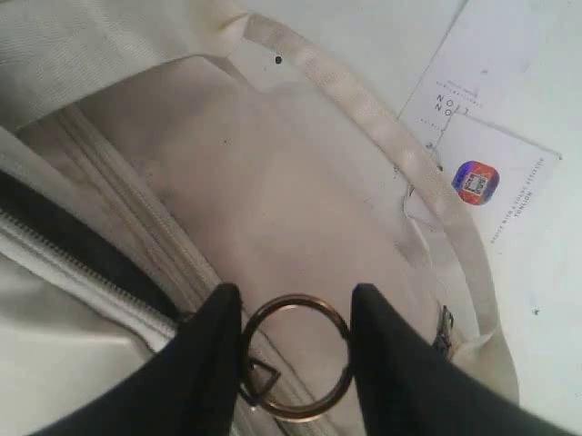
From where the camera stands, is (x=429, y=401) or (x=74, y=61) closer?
(x=429, y=401)

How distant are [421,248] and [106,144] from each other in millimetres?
199

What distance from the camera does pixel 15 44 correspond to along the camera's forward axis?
0.493 feet

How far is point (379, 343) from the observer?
0.276 ft

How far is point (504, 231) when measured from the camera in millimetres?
276

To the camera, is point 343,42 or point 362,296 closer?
point 362,296

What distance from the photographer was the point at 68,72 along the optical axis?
0.156 m

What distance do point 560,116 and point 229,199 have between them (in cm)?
19.7

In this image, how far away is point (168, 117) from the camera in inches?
7.21

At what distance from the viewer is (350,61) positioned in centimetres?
26.8

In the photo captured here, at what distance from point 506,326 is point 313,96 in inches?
7.58

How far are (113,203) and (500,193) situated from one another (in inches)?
8.65

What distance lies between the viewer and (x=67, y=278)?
0.125 meters

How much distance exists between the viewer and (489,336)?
240mm

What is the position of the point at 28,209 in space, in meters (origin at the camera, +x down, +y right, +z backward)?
(0.003, -0.072, -0.125)

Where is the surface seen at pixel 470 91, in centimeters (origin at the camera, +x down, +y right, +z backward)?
(-6.2, 10.5, -26.0)

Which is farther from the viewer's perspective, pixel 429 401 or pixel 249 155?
pixel 249 155

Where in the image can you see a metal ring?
(297, 409)
